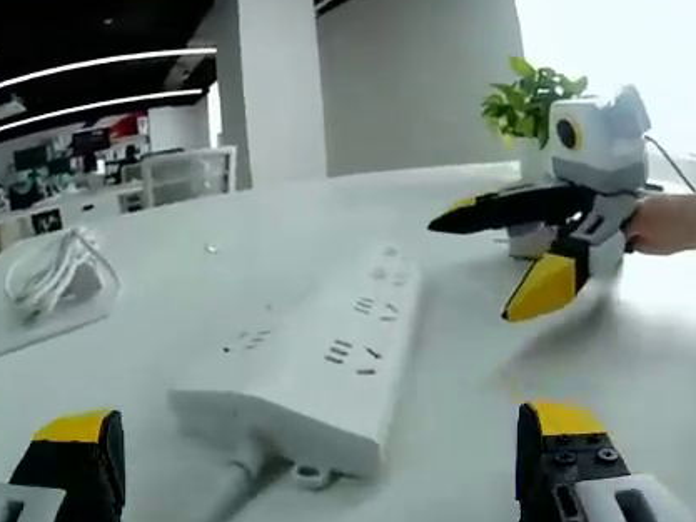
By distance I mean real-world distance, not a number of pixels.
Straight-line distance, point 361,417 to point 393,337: 57 millimeters.
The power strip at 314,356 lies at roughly 145 millimeters from the camera.
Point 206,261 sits 352 millimeters from the camera.
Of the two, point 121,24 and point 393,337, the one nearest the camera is point 393,337.
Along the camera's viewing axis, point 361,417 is 115 millimeters out.
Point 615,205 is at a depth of 193 millimeters.
